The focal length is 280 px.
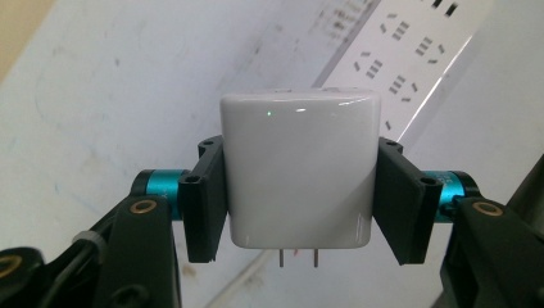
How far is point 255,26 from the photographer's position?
0.930 ft

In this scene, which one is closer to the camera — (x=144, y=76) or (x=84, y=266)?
(x=84, y=266)

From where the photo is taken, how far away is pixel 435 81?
24.9 cm

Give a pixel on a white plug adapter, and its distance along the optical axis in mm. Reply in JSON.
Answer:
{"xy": [297, 170], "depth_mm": 91}

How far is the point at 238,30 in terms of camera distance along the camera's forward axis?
0.284 m

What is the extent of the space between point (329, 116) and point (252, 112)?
0.024 meters

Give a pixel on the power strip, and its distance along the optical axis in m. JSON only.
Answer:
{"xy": [411, 49], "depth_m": 0.249}

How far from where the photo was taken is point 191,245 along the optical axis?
8.1cm

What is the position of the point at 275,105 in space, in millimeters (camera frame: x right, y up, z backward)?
(1, 15, -86)

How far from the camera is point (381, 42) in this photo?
0.822 ft

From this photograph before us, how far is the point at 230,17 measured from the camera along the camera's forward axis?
28.5 centimetres

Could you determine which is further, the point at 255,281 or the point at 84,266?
the point at 255,281

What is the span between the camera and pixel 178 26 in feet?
0.942

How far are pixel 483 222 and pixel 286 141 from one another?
5.5 centimetres

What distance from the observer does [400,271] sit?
0.278 metres

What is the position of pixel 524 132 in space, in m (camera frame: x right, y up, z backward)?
(0.249, 0.021, -0.273)

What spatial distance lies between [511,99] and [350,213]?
28.5 cm

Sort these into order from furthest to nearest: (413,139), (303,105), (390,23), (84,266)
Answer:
(413,139) > (390,23) > (303,105) > (84,266)

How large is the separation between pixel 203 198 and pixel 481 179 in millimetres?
302
